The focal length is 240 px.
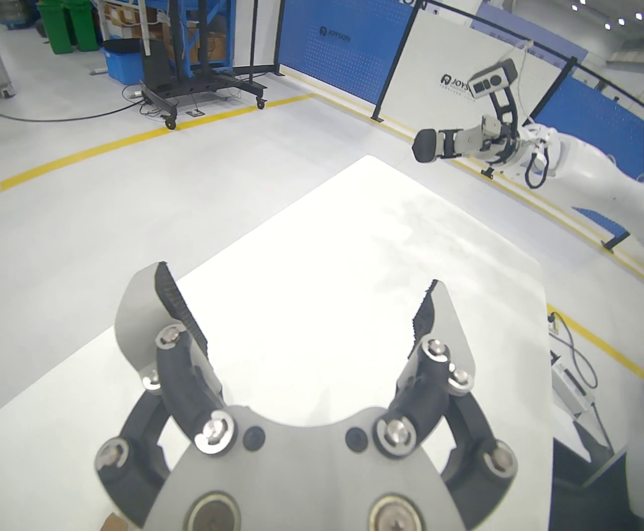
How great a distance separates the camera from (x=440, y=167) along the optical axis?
2.458 metres

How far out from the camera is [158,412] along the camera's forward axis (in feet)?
0.263

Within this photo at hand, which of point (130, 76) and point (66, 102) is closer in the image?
point (66, 102)

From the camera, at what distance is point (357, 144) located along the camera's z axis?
7.572 ft

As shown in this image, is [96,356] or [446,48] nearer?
[96,356]

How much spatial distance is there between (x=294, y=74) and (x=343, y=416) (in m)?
3.901

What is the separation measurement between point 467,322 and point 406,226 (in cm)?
24.5

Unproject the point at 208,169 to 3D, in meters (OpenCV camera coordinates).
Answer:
(-0.641, -0.647, 1.531)

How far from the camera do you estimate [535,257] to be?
1.797 m

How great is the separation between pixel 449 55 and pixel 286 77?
6.511ft

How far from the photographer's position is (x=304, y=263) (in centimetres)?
41.4

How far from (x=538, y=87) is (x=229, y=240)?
114.17 inches

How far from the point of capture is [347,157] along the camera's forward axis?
2079 mm

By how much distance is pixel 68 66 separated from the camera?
2.146m

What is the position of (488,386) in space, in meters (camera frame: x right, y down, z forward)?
(0.285, 0.184, 0.363)

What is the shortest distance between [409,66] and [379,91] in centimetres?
37.8

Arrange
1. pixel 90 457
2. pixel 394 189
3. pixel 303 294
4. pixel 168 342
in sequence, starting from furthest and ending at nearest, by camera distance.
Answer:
pixel 394 189
pixel 303 294
pixel 90 457
pixel 168 342

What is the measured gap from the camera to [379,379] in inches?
12.64

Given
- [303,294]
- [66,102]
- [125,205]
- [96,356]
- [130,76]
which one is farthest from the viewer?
[130,76]

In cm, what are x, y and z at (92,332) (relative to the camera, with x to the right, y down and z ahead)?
(-76.3, 22.1, 81.4)

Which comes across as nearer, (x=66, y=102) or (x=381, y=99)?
(x=66, y=102)

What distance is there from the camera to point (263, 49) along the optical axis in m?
2.829

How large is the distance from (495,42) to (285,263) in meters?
2.973
